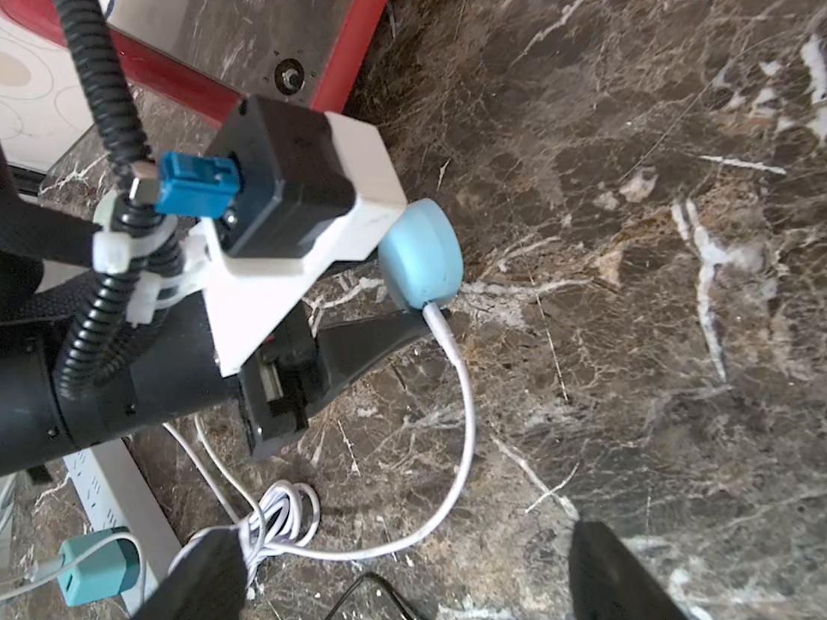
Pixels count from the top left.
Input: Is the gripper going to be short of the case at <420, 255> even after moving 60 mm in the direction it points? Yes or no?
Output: Yes
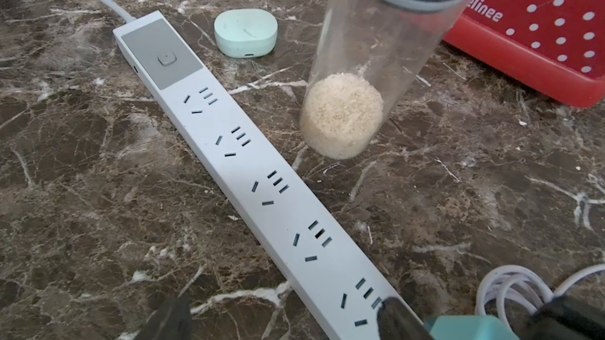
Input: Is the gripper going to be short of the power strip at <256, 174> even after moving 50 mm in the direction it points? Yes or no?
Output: Yes
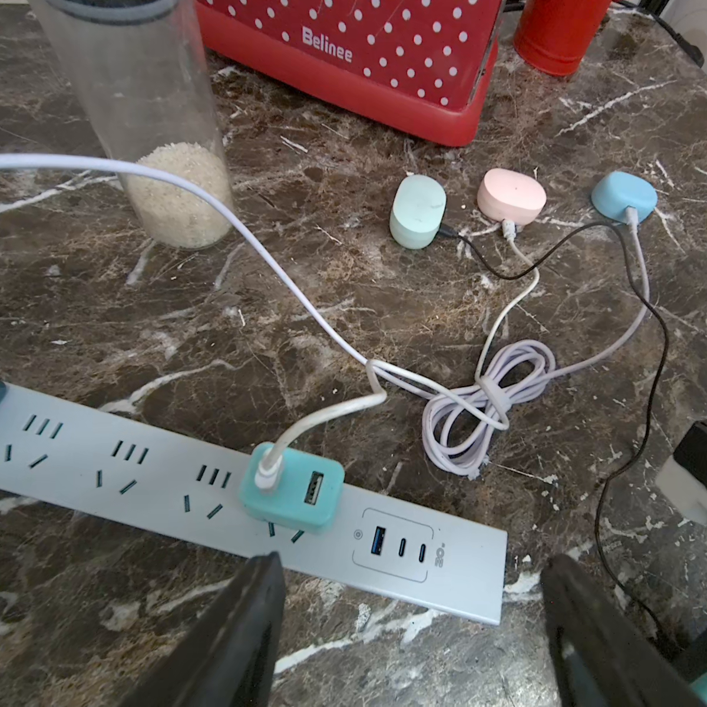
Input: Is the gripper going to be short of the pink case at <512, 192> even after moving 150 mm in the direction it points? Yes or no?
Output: Yes
